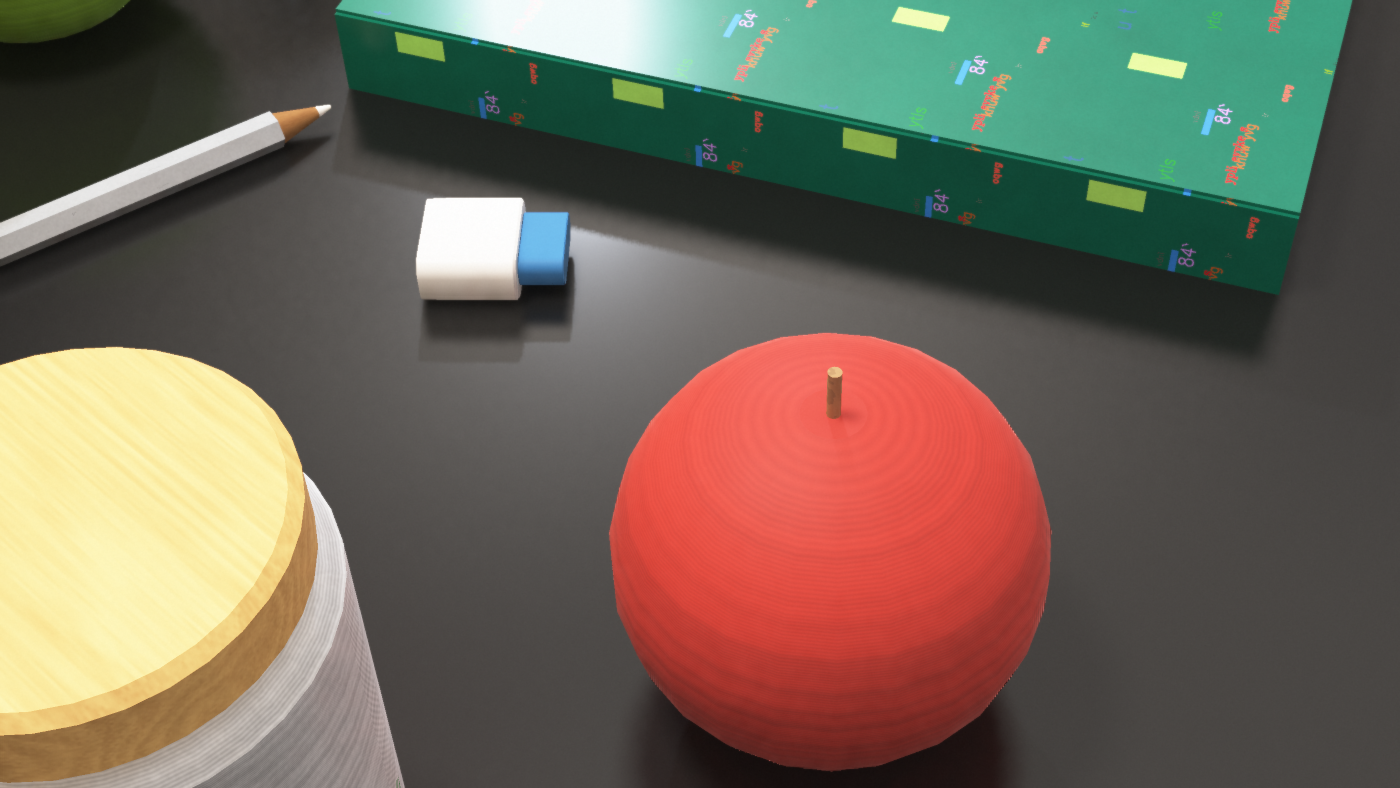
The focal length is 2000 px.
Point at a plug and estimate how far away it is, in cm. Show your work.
Location: (489, 249)
Opposite edges: (418, 249), (569, 249)
Apparent span = 569 - 418 = 151 px
True span ≈ 3.4 cm
Depth = focal length * true span / apparent span = 2000 * 3.4 / 151 = 45.0 cm
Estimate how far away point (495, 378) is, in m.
0.447
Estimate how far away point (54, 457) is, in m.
0.281
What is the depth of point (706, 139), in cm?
48.7
